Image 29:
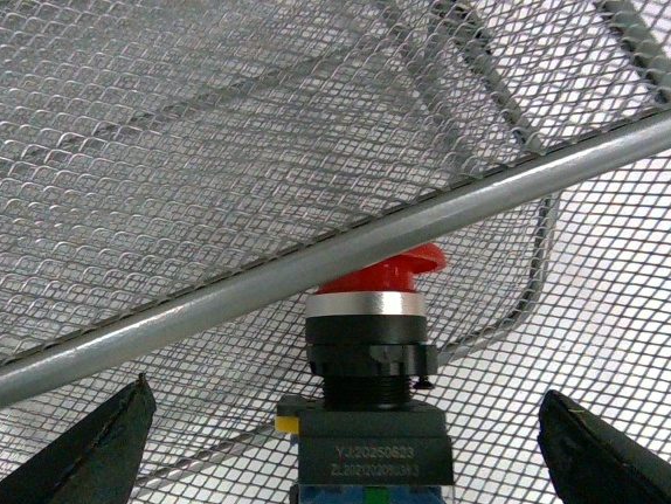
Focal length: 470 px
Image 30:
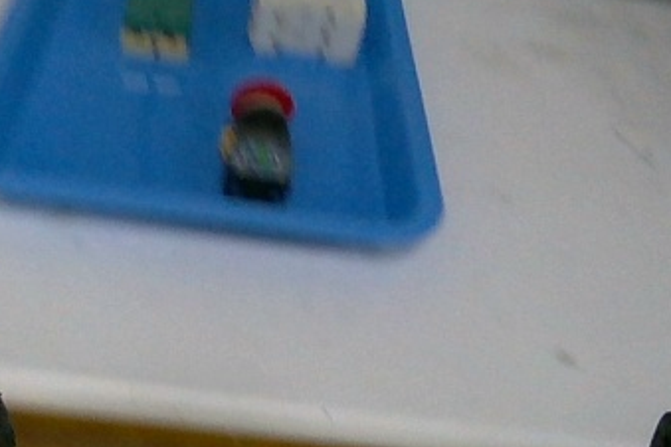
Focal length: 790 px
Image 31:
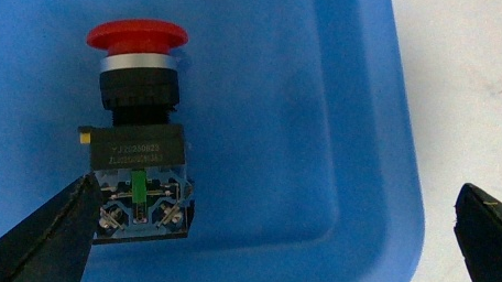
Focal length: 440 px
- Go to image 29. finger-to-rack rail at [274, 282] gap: 2.6 cm
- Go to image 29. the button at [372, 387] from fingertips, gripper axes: 0.8 cm to the right, 0.1 cm down and 0.1 cm forward
